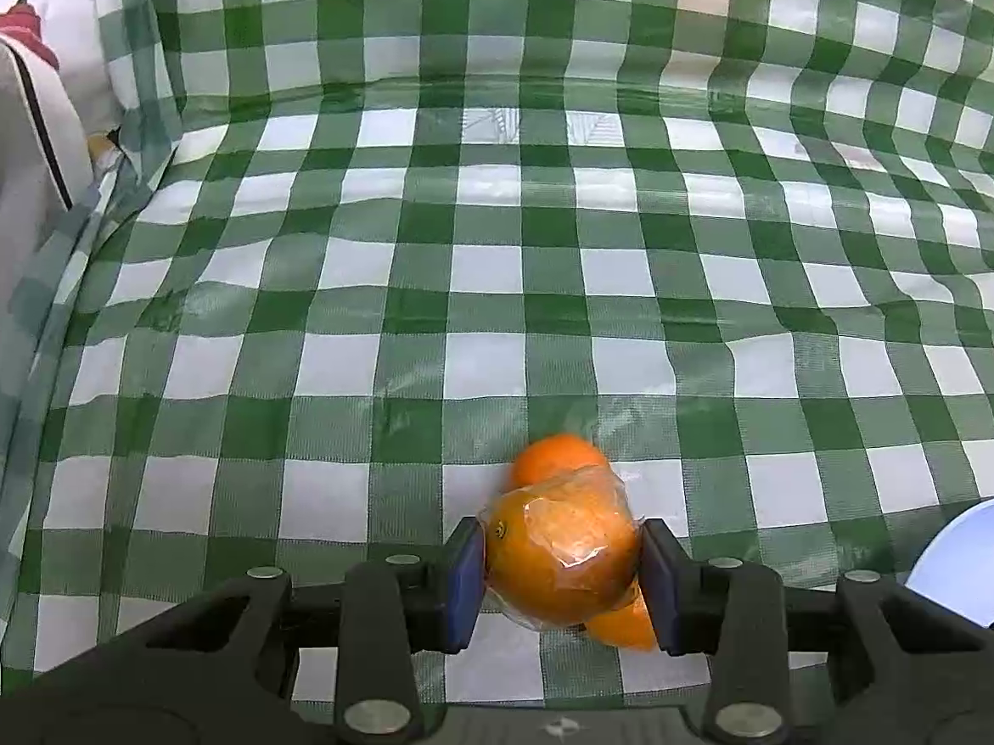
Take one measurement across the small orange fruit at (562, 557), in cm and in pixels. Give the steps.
True size ≈ 3.4 cm
Edge pixels: (540, 484), (582, 622)
Size in the image = √((582 − 540)² + (622 − 484)²) = 144 px
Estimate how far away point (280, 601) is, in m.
0.08
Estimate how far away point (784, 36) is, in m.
0.35
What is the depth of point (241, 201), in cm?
30.1
